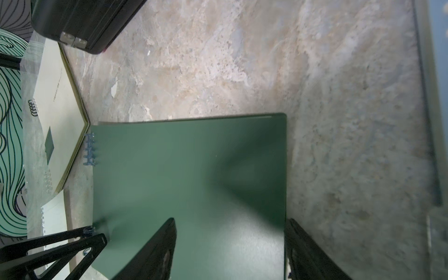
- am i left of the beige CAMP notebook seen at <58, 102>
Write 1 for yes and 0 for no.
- 0
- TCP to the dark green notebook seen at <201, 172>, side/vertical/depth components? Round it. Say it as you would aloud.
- Left by two centimetres, then up by one centimetre, then forward by four centimetres.
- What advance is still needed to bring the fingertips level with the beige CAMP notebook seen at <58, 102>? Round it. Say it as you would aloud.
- Twenty-four centimetres.
